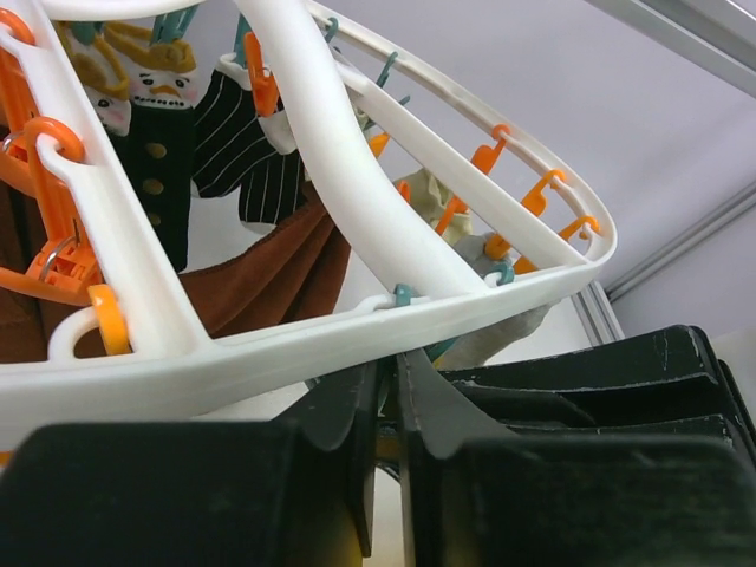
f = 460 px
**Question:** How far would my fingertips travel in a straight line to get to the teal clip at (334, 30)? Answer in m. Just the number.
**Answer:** 0.210

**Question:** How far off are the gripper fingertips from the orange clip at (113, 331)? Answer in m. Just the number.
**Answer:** 0.081

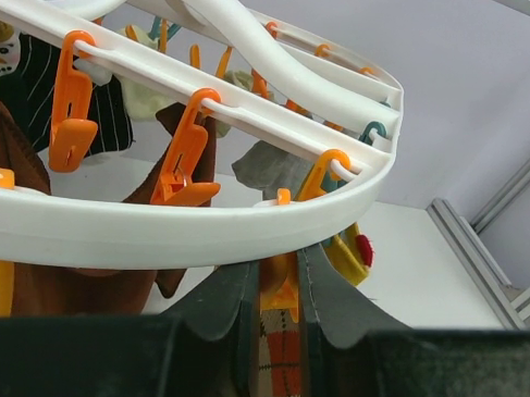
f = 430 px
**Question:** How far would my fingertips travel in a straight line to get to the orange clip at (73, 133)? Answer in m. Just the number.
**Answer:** 0.113

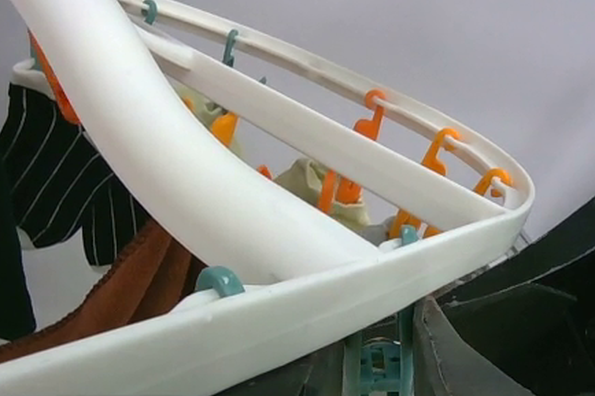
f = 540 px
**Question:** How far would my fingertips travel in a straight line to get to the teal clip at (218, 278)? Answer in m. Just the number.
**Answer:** 0.062

